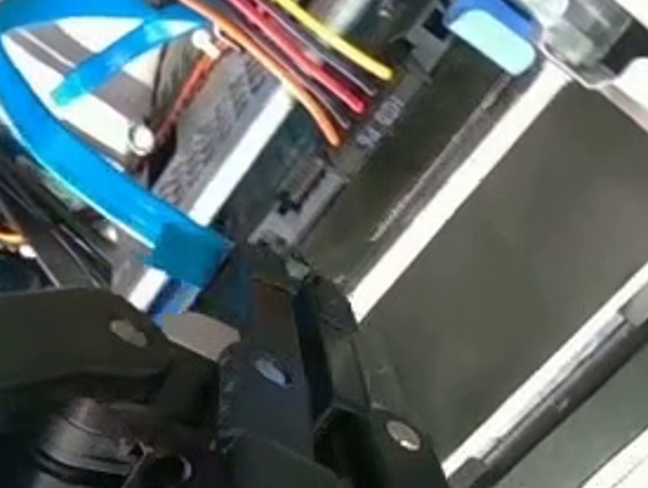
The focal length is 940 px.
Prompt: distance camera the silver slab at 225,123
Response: About 8.5 in.

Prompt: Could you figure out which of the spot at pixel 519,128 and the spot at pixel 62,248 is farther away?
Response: The spot at pixel 62,248.

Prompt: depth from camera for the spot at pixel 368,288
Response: About 8.0 in.

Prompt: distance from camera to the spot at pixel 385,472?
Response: About 4.5 in.

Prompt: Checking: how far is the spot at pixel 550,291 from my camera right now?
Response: About 9.8 in.

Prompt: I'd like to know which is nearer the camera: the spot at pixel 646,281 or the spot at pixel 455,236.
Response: The spot at pixel 646,281.

